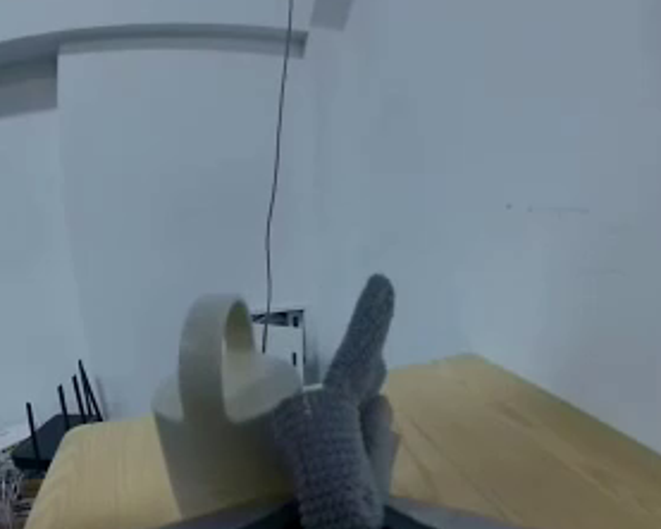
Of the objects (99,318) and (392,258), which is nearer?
(392,258)

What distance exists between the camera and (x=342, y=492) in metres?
0.073

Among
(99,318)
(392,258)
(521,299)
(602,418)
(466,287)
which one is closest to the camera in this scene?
(602,418)

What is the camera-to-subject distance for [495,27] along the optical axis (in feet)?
1.539

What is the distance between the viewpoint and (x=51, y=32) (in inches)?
28.65

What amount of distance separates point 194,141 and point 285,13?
1.416ft

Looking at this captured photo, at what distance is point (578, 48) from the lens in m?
0.354

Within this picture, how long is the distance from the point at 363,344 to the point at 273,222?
955 mm

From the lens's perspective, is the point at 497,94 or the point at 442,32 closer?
the point at 497,94

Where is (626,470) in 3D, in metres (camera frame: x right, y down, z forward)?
(0.294, 0.192, 0.256)

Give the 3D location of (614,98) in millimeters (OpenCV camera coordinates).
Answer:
(305, -191, 323)

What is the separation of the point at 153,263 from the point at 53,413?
1.965 ft

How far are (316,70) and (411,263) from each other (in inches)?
25.67

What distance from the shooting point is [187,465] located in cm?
10.8

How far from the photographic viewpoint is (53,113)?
0.846m

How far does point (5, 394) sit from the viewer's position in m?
0.849

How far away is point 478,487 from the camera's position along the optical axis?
0.268 m

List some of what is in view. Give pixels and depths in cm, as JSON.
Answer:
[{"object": "container", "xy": [206, 375], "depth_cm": 10.4}, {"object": "cloth", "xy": [340, 446], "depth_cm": 8.1}]
